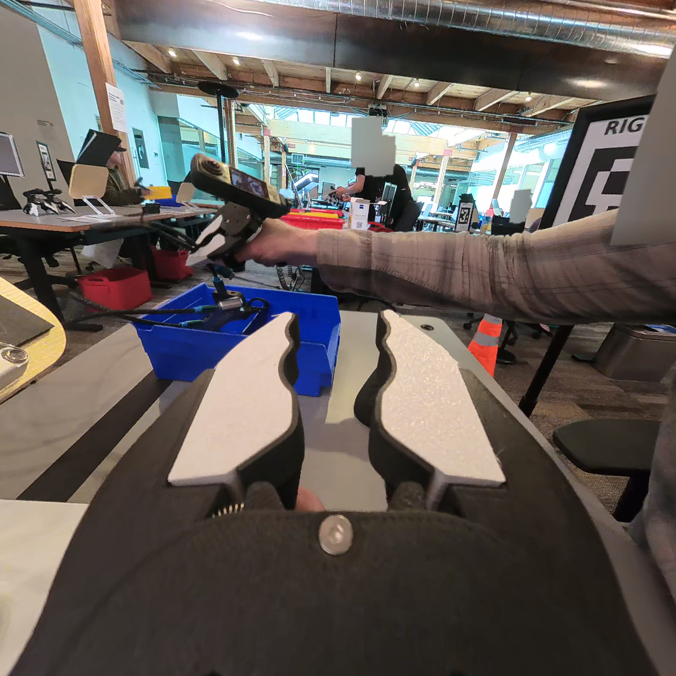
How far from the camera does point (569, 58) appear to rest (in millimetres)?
3307

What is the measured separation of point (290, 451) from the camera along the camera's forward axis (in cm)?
7.1

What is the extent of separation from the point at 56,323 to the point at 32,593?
20.6 cm

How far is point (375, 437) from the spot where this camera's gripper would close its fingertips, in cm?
7.9

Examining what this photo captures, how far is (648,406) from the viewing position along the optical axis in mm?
1823

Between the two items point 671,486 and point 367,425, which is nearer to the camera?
point 671,486

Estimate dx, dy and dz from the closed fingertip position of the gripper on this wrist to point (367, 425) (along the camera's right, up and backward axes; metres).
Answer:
(0.042, -0.134, -0.259)

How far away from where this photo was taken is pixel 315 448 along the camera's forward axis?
361 mm

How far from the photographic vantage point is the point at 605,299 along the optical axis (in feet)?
1.078

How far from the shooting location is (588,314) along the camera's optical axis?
35.5cm

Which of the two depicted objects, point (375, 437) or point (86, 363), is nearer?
point (375, 437)

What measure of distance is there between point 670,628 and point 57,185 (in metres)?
7.038

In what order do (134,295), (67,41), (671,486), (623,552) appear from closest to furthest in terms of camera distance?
(671,486) < (623,552) < (134,295) < (67,41)

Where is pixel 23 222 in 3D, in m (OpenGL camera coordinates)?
(-1.819, 0.669, -1.641)

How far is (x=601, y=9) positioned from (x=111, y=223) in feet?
15.909

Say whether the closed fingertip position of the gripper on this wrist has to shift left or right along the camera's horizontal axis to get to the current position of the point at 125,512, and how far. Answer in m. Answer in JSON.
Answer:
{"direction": "left", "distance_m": 0.042}

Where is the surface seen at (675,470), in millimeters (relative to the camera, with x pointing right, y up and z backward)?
(306, -120, -257)

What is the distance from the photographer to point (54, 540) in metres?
0.243

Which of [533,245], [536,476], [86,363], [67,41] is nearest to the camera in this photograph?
[536,476]

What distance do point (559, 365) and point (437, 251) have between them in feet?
7.960

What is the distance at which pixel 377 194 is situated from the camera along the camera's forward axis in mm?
2964

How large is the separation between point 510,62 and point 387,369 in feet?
16.312

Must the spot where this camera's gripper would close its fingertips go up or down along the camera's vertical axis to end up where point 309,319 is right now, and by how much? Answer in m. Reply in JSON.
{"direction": "up", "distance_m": 0.028}

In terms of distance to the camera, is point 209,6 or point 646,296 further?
point 209,6

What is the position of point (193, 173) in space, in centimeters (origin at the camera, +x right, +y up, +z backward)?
(-16.8, 19.2, -33.0)

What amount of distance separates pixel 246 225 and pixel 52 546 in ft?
1.254

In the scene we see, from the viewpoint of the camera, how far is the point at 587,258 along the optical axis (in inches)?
12.72
